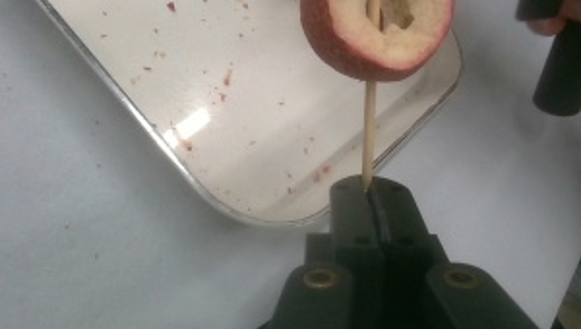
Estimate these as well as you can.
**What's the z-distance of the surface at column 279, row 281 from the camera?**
13.3 cm

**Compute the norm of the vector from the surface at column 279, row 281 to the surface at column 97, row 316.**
5.2 cm

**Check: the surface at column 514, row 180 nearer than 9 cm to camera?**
no

